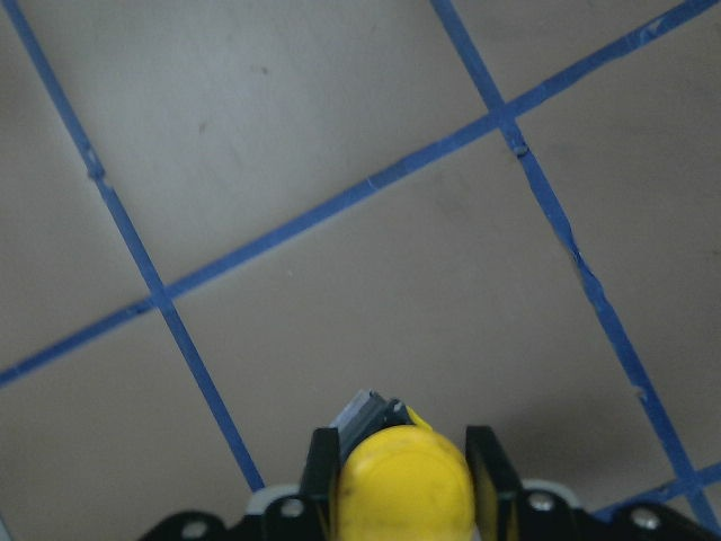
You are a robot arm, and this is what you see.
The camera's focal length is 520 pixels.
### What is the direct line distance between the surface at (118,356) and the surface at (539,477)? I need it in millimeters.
about 281 mm

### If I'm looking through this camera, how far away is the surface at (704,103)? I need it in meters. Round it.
about 0.28 m

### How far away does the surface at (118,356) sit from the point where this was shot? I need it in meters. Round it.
about 0.35 m

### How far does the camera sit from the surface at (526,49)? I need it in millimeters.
about 294 mm

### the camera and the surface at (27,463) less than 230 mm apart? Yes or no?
no

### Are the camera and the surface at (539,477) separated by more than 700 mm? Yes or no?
no

